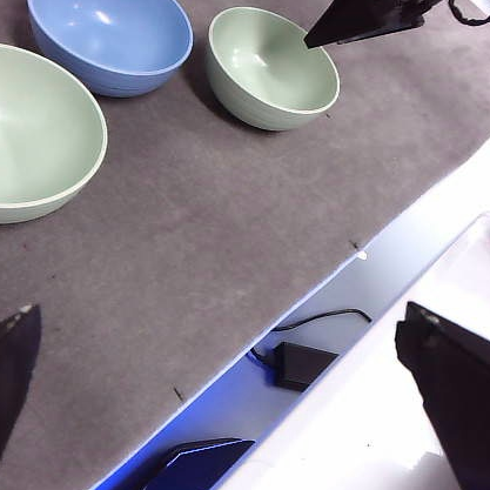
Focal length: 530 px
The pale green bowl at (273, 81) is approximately 5 inches in width.
